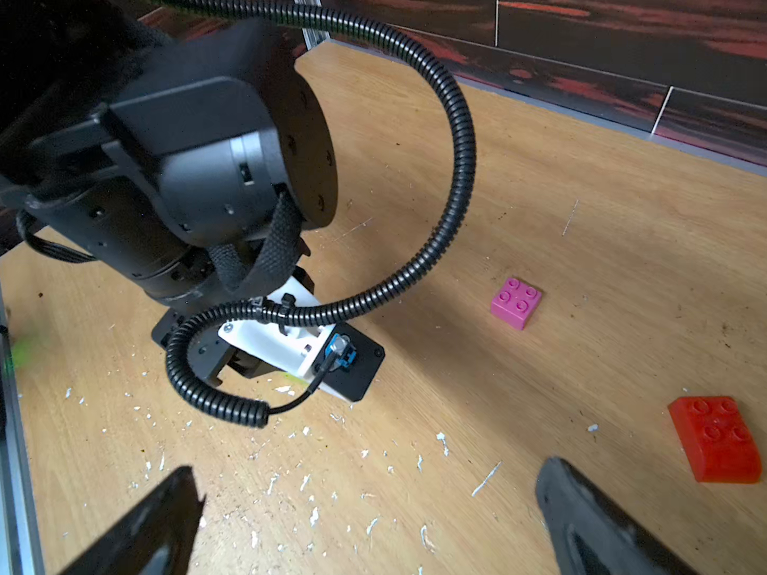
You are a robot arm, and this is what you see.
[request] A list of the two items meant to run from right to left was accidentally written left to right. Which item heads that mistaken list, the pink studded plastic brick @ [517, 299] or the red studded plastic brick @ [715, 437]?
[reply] the pink studded plastic brick
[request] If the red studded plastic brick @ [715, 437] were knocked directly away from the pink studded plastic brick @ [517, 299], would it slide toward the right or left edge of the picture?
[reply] right
